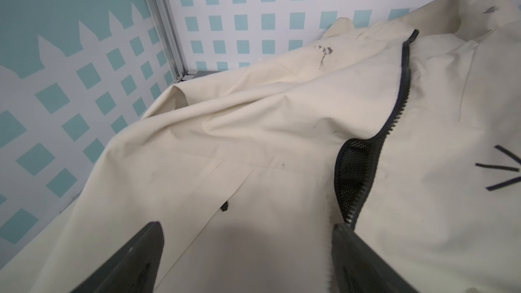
Query: How far ahead of the fingertips, along the gripper's axis, is the black zipper at pixel (359, 152)?
(A) 35.6 cm
(B) 10.8 cm
(C) 19.6 cm
Result: (B) 10.8 cm
Query: I need to line up with the black zipper at pixel (359, 152). How far sideways?
(A) 12.0 cm right
(B) 12.0 cm left
Result: (A) 12.0 cm right
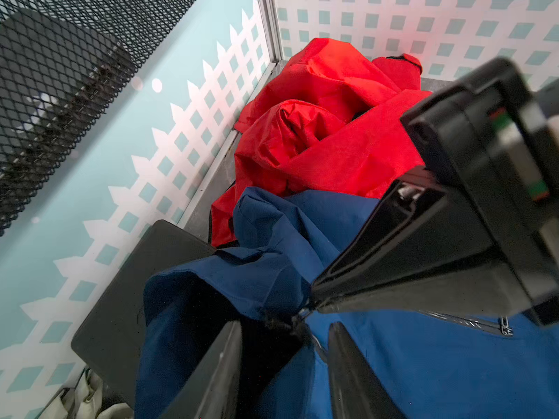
Query: How far ahead of the fingertips, along the gripper's axis, is the blue fabric at pixel (448, 370)?
(A) 47.4 cm
(B) 12.5 cm
(C) 6.4 cm
(D) 24.3 cm
Result: (B) 12.5 cm
Query: I need to line up with the blue fabric at pixel (448, 370). How far sideways?
(A) 22.4 cm left
(B) 22.4 cm right
Result: (B) 22.4 cm right
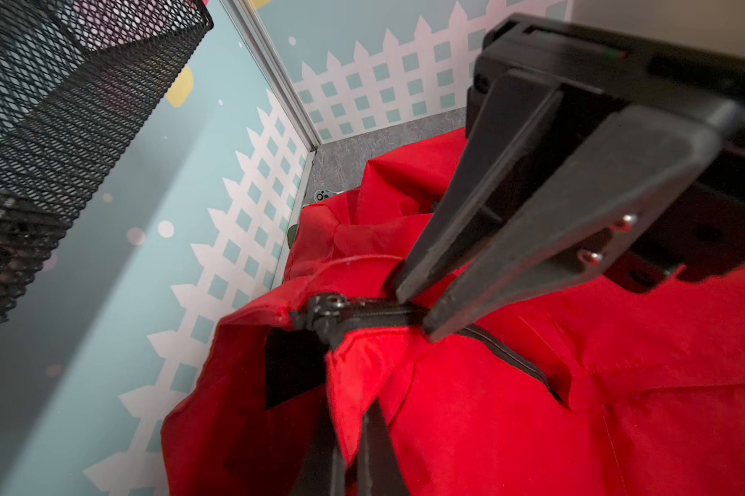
Query: I need to line up with the black zipper at pixel (336, 313). How far sideways?
Result: 0.4 cm left
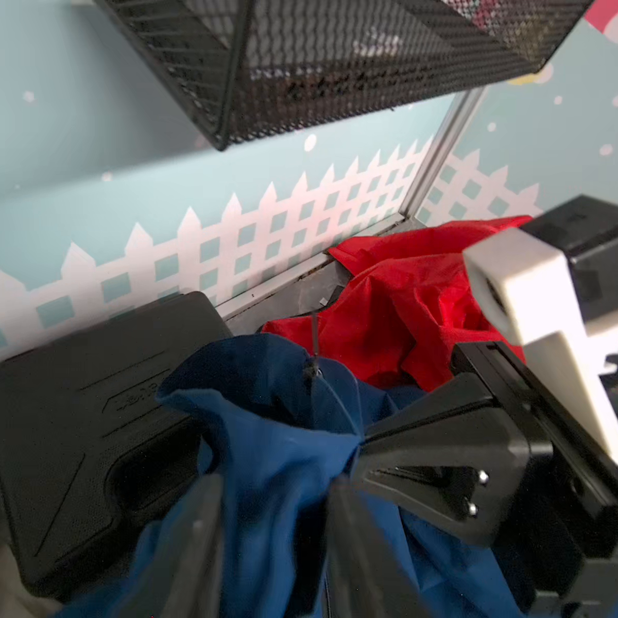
Query: I need to line up with the basket at pixel (267, 67). How far sideways?
Result: 0.2 cm left
